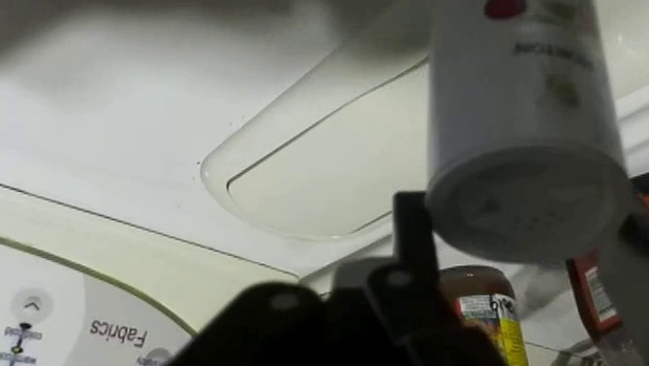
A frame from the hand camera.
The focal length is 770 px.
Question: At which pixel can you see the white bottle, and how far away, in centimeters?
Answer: column 518, row 36, 15.5 centimeters

